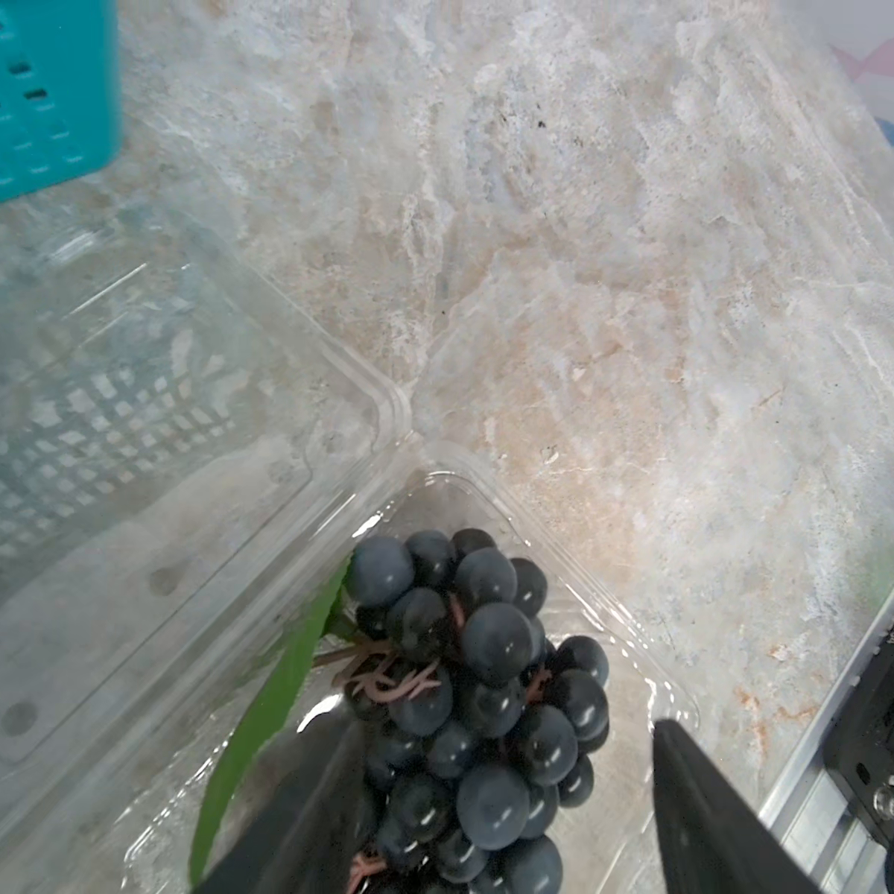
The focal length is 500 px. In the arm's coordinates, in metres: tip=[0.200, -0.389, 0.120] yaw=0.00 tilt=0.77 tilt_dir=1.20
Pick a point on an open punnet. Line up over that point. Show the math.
Open punnet: pixel (455, 495)
Where the gripper would land: (417, 663)
Gap right in the image ≈ 0.013 m
Gap up in the image ≈ 0.062 m
Image right, in the arm's axes = (cos(yaw), sin(yaw)) = (cos(0.00), sin(0.00)) = (1.000, 0.000)
Image up, in the arm's axes = (-sin(yaw), cos(yaw)) = (0.000, 1.000)
Move = gap right * image right + gap up * image up = 0.013 * (1.000, 0.000) + 0.062 * (0.000, 1.000) = (0.013, 0.062) m
New position = tip + move = (0.200, -0.389) + (0.013, 0.062) = (0.213, -0.327) m
Distance to move = sqrt(0.013^2 + 0.062^2) = 0.063 m
Already lined up (within 0.02 m)? 0.063 >= 0.02, so no
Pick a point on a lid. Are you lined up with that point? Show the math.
Lid: pixel (36, 465)
Where the gripper would land: (417, 663)
Gap right in the image ≈ -0.128 m
Gap up in the image ≈ 0.064 m
Image right, in the arm's axes = (cos(yaw), sin(yaw)) = (cos(0.00), sin(0.00)) = (1.000, 0.000)
Image up, in the arm's axes = (-sin(yaw), cos(yaw)) = (0.000, 1.000)
Move = gap right * image right + gap up * image up = -0.128 * (1.000, 0.000) + 0.064 * (0.000, 1.000) = (-0.128, 0.064) m
New position = tip + move = (0.200, -0.389) + (-0.128, 0.064) = (0.072, -0.325) m
Distance to move = sqrt((-0.128)^2 + 0.064^2) = 0.143 m
Lined up (within 0.02 m)? 0.143 >= 0.02, so no
